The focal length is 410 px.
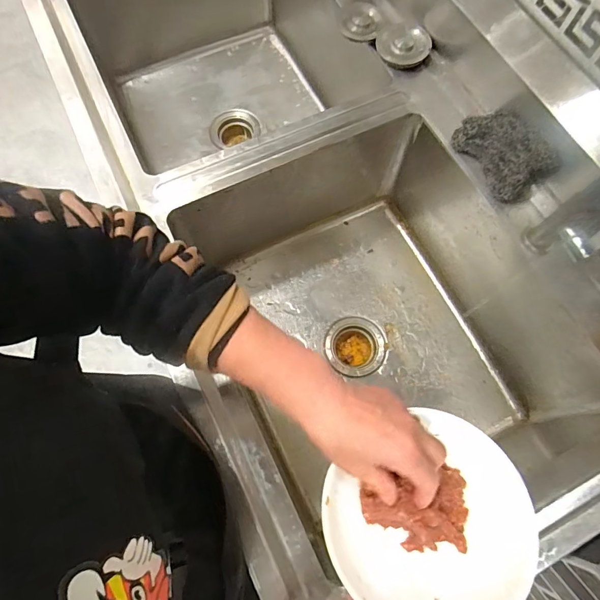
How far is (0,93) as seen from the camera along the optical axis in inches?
60.94

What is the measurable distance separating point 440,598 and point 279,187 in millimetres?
540

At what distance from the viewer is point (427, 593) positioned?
1.112ft

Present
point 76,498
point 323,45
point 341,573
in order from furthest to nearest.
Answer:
point 323,45
point 341,573
point 76,498

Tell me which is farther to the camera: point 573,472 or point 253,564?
point 573,472

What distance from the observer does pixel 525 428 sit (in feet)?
2.163

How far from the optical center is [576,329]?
0.529m

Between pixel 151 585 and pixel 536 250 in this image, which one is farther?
pixel 536 250

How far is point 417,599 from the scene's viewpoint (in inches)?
13.11

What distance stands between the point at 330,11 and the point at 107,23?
47.5 centimetres

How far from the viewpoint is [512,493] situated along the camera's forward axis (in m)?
0.363

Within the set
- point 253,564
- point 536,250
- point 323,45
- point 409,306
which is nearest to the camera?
point 253,564

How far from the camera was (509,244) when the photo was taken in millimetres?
579

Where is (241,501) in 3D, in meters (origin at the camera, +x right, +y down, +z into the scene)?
(-0.062, 0.214, 0.432)

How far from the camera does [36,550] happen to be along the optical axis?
15.3cm

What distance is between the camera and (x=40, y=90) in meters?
1.525

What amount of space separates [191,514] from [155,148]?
0.792 m

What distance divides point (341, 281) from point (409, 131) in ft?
0.944

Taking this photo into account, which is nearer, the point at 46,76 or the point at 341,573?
the point at 341,573

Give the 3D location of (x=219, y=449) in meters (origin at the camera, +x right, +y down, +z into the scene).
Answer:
(-0.089, 0.165, 0.449)

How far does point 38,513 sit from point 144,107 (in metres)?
0.942

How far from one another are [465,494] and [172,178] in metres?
0.518

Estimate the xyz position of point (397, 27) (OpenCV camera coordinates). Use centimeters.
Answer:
(15.3, -42.7, 64.1)
